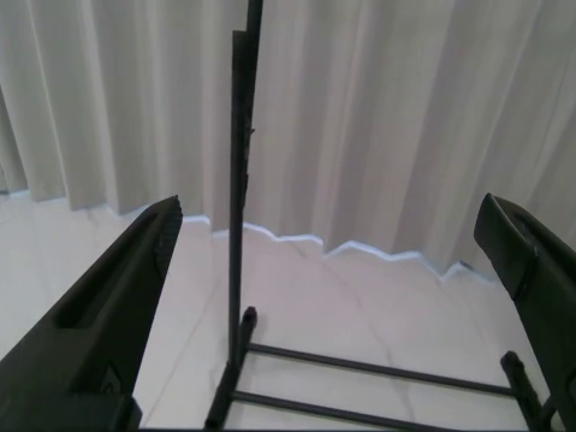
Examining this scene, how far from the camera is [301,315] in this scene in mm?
1113

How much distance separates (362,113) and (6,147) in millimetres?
1268

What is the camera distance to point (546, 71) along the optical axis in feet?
3.44

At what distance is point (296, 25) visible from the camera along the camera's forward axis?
1.12 metres

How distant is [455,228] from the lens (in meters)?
1.28

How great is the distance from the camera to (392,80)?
1.15 m

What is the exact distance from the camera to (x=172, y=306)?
1094 mm

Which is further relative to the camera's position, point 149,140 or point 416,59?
point 149,140

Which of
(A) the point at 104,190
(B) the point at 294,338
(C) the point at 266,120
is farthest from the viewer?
(A) the point at 104,190

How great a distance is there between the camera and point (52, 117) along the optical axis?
51.31 inches

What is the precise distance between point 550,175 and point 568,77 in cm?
28.2

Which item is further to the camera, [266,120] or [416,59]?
[266,120]

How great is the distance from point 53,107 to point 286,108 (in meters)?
0.77

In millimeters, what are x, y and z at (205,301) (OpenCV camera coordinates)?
(-237, 246, 1124)

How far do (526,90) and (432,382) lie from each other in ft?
2.76

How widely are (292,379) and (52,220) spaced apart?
102.8cm

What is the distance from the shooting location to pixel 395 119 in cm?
120.6

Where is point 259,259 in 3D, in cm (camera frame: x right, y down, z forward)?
(-9.6, 14.8, 132.8)

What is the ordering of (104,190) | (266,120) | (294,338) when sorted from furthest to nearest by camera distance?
(104,190), (266,120), (294,338)

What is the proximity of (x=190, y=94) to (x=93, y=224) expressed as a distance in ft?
1.91

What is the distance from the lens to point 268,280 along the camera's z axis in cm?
123.3

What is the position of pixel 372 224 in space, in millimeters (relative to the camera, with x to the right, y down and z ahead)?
(303, 31, 1388)
